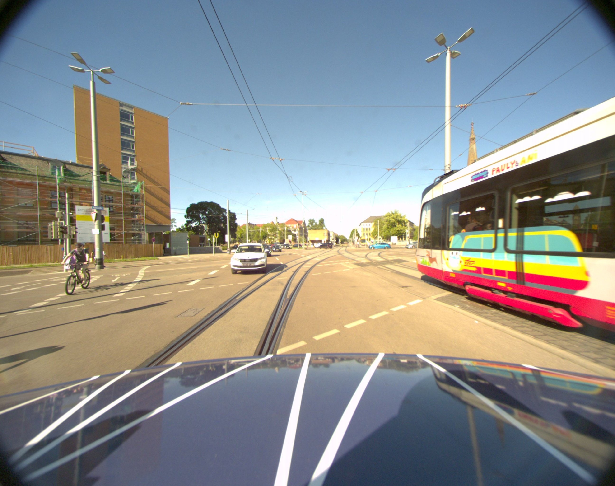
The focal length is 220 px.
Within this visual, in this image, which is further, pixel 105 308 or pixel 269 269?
pixel 269 269

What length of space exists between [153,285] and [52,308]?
3.13 meters

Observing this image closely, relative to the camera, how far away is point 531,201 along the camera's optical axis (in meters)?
3.73

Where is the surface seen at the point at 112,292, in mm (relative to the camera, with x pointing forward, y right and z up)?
(8362, -7614, -1837)

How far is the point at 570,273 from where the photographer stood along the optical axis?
308 centimetres

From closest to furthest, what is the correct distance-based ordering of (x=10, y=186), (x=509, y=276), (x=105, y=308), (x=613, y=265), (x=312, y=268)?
(x=613, y=265)
(x=509, y=276)
(x=105, y=308)
(x=312, y=268)
(x=10, y=186)

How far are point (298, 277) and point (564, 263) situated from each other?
8.68m

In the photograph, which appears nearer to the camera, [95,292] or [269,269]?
[95,292]

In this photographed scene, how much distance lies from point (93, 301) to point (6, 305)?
8.81ft

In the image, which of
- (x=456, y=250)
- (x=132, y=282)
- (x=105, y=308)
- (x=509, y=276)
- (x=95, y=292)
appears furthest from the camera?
(x=132, y=282)

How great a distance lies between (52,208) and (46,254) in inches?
334

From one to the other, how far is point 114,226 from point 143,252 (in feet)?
20.0

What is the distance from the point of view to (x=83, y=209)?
1072 inches

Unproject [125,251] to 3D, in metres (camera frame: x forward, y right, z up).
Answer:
(29.56, -25.05, -0.81)

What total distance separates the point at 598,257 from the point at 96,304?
11.2m

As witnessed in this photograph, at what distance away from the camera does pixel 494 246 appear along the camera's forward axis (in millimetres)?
4336

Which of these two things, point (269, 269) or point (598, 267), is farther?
point (269, 269)

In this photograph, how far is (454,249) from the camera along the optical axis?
17.3 feet

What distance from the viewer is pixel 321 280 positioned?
31.7ft

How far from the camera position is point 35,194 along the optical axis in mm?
27349

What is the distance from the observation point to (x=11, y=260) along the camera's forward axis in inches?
880

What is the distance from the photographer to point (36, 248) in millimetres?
23606

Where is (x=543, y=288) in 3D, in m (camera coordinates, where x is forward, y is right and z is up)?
(3.48, 3.79, -0.70)
